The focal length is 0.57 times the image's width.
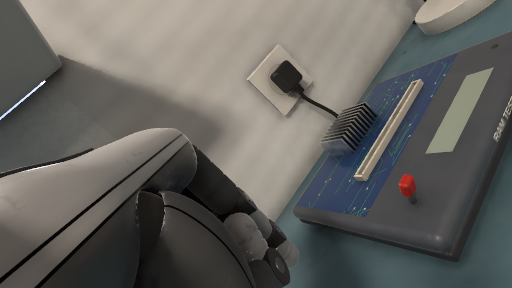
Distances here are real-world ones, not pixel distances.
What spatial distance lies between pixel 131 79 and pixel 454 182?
0.376 metres

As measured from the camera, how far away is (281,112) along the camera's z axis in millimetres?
469

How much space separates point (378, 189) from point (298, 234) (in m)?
0.141

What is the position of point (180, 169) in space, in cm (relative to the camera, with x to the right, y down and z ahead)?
(-2.8, 0.9, 11.1)

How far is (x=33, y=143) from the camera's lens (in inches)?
13.82

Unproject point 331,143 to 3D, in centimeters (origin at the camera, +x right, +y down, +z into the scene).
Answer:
(9.2, -0.1, 36.2)

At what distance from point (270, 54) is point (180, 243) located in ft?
1.398

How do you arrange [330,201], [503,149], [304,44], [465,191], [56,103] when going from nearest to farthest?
[465,191], [503,149], [330,201], [56,103], [304,44]

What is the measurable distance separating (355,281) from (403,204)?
3.16 inches

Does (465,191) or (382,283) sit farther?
(382,283)

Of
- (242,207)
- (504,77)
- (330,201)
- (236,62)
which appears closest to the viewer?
(242,207)

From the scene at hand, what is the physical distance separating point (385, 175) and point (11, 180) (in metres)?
0.275

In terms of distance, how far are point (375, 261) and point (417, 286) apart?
0.148 ft

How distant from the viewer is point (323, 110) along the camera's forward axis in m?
0.506

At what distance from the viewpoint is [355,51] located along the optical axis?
0.545 m

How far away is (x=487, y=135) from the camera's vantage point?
22.4cm

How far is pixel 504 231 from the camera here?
0.194 m

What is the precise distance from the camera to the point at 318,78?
0.509 m

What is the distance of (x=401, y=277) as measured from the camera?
22.7cm

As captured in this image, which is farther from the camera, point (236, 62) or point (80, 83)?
point (236, 62)

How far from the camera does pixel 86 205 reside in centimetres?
6.5

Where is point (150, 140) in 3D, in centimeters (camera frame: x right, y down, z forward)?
(-3.8, -0.1, 10.7)

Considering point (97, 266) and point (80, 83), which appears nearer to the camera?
point (97, 266)
